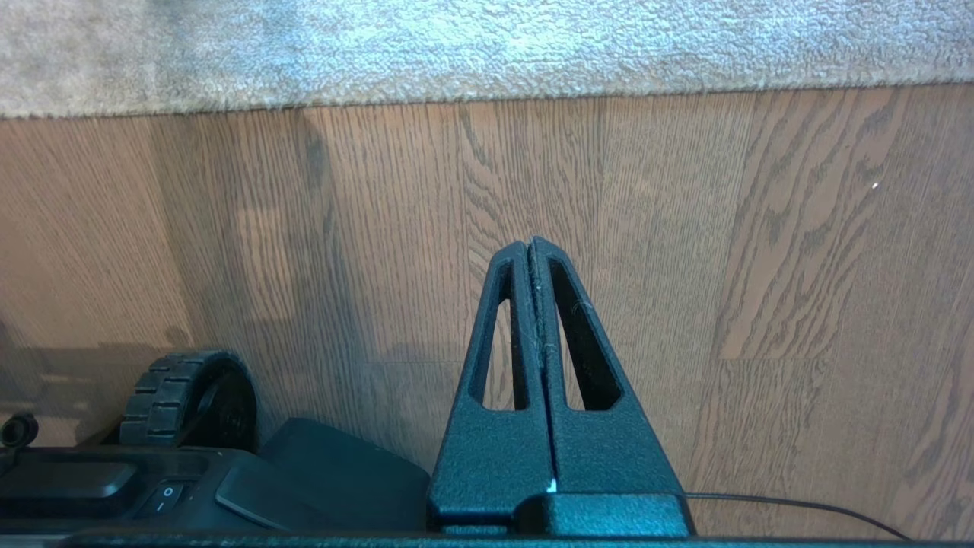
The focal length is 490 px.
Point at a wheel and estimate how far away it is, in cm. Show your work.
Location: (191, 408)
Endpoints: (131, 396), (255, 401)
Apparent size = sqrt((255 - 131)^2 + (401 - 396)^2) = 124 px
Real size ≈ 11.8 cm
Depth = focal length * real size / apparent size = 490 * 11.8 / 124 = 46.6 cm
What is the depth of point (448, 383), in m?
0.546
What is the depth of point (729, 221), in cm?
45.3
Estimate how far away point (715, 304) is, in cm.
48.8
